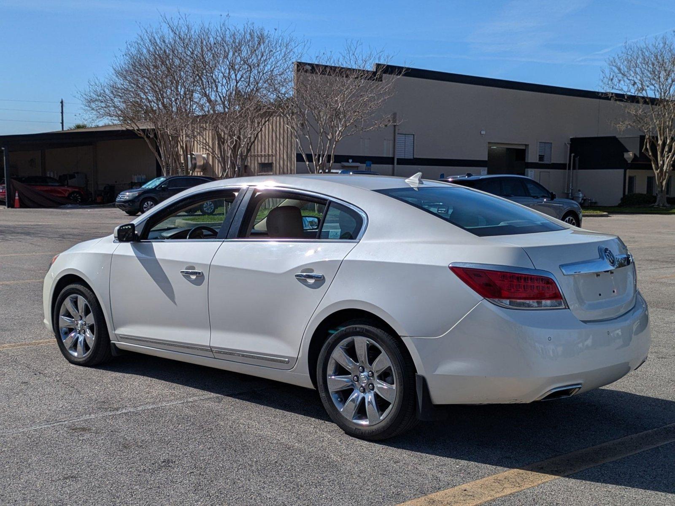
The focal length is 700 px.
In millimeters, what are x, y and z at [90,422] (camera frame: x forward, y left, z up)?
(4695, 1650, -1129)

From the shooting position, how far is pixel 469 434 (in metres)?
4.59

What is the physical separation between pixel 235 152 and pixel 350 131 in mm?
6524

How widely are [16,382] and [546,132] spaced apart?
148 ft

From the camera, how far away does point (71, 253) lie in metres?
6.18

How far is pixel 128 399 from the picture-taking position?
5207 millimetres

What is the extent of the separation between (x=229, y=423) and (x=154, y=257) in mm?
1559

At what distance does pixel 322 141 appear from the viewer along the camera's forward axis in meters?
35.7

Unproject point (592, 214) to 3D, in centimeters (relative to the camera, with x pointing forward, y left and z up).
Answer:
(3525, -1274, 193)

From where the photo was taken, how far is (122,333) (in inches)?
226

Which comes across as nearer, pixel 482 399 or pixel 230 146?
pixel 482 399

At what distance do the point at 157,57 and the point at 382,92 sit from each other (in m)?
11.2

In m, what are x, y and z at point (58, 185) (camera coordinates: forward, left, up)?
(41.38, 16.37, 3.98)

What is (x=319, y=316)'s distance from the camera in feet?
14.8

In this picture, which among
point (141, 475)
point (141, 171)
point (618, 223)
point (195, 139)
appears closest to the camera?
point (141, 475)

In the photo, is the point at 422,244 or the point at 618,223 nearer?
the point at 422,244

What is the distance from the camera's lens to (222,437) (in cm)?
443

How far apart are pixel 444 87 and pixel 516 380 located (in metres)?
39.2

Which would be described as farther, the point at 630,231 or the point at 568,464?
the point at 630,231

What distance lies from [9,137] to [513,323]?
136ft

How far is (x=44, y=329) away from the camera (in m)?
7.49

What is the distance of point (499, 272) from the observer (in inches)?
155

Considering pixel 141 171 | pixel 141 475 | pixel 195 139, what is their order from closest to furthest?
pixel 141 475
pixel 195 139
pixel 141 171
